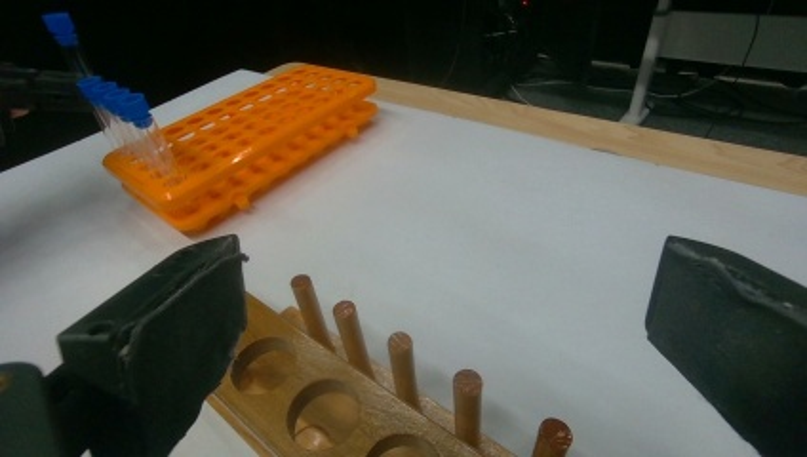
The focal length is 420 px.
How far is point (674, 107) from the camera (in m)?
1.632
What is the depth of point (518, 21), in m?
1.826
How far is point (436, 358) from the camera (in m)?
0.233
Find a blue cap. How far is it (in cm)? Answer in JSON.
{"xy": [59, 25], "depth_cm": 29.6}
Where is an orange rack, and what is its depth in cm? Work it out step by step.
Pixel: (242, 143)
Opposite edges: (138, 199), (373, 90)
Span in the image = sqrt((373 - 138)^2 + (199 - 90)^2) = 259 px
Real span: about 23.7 cm
Depth = focal length * real span / span in the image = 420 * 23.7 / 259 = 38.4 cm
